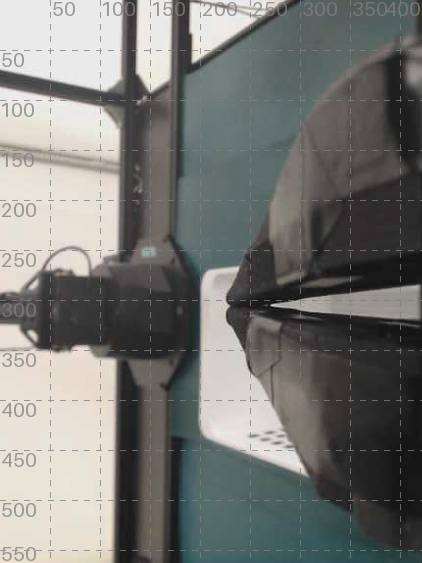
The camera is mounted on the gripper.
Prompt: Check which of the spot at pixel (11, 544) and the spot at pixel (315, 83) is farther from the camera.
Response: spot at pixel (11, 544)

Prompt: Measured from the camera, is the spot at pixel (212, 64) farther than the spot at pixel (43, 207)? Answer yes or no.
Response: No.

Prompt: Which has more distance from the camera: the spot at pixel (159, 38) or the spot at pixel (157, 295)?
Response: spot at pixel (159, 38)

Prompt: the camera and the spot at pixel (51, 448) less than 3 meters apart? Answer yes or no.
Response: Yes.

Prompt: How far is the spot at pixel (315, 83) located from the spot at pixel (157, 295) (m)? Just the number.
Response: 0.31

